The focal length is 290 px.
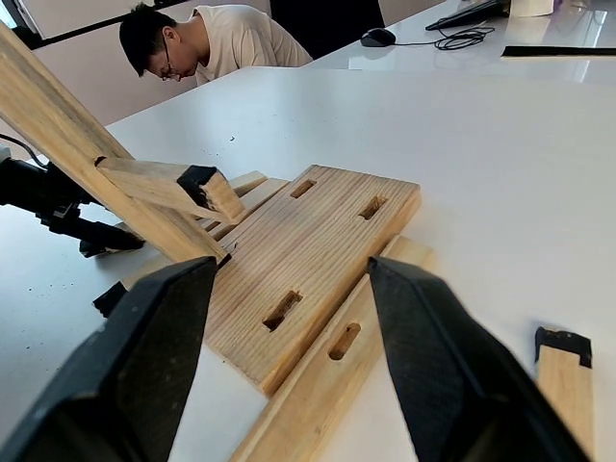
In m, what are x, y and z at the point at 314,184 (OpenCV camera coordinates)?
(0.011, -0.065, 0.298)

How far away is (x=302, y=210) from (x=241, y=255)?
0.070 m

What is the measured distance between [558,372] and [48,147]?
1.008ft

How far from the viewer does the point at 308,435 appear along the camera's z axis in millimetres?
151

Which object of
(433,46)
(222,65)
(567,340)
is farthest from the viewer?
(222,65)

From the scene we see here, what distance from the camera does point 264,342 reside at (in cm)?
18.1

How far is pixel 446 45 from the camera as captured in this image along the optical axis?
0.642 meters

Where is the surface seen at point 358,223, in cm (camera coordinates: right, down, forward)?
(4.5, -1.9, 23.7)

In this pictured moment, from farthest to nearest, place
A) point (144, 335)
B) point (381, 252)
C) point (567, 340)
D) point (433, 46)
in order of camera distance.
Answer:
point (433, 46) > point (381, 252) > point (567, 340) > point (144, 335)

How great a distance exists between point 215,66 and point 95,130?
97.4cm

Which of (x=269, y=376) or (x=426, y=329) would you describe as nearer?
(x=426, y=329)

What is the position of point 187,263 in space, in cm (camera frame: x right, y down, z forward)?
(-3.6, 0.5, 9.1)

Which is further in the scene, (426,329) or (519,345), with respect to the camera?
(519,345)

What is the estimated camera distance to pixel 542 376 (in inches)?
5.65

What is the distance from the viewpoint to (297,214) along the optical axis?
0.872ft

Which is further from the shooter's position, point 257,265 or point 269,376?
point 257,265

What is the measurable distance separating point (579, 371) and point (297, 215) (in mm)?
208

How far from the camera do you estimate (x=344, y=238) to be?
0.229 meters

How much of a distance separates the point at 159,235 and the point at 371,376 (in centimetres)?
17.6

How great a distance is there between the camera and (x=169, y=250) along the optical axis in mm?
223

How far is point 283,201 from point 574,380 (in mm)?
237

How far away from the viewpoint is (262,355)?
0.174 m

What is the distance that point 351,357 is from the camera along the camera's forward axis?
0.170m
